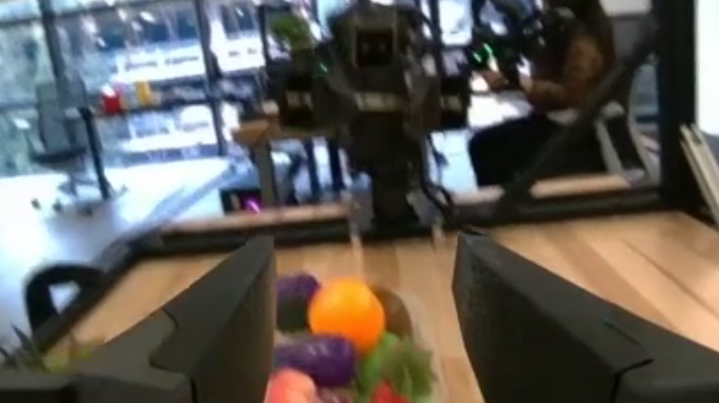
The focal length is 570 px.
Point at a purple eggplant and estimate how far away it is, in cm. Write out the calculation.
Pixel: (320, 356)
Edges: (315, 336), (315, 382)
Span in the image = 382 - 336 = 46 px
Actual span ≈ 2.9 cm
Depth = focal length × actual span / span in the image = 570 × 2.9 / 46 = 35.9 cm
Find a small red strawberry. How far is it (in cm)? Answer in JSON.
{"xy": [385, 402], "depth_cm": 34.3}
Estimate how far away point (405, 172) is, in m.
0.747
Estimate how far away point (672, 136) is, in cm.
70.9
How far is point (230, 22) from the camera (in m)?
4.348
